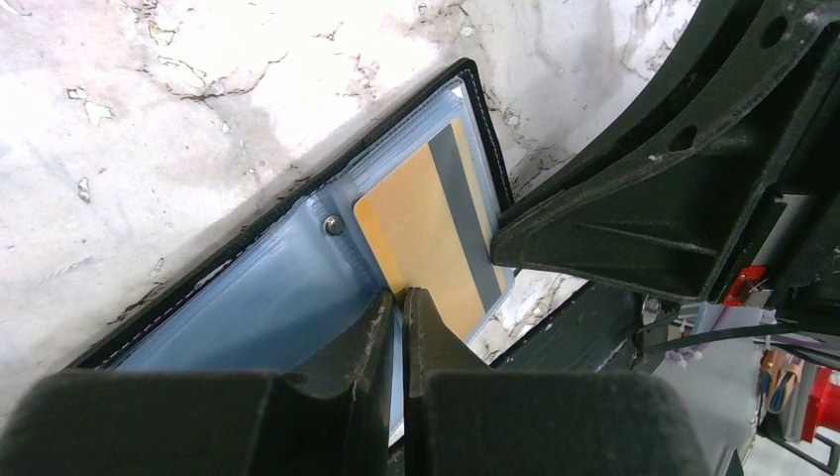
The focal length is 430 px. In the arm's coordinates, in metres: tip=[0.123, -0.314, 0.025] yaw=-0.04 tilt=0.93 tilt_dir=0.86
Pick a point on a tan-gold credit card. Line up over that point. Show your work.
Tan-gold credit card: pixel (426, 233)
Going straight down, the gripper lands at: (379, 288)
Gap right in the image ≈ 0.012 m
Gap up in the image ≈ 0.021 m
Image right, in the arm's axes = (cos(yaw), sin(yaw)) = (cos(-0.04), sin(-0.04)) = (0.999, -0.040)
Image up, in the arm's axes = (-sin(yaw), cos(yaw)) = (0.040, 0.999)
Move = gap right · image right + gap up · image up = 0.012 · (0.999, -0.040) + 0.021 · (0.040, 0.999) = (0.013, 0.020) m
Goal = tip + move = (0.123, -0.314) + (0.013, 0.020) = (0.136, -0.294) m
Distance to move = √(0.013² + 0.020²) = 0.024 m
Lined up already (within 0.02 m)? 0.024 ≥ 0.02, so no
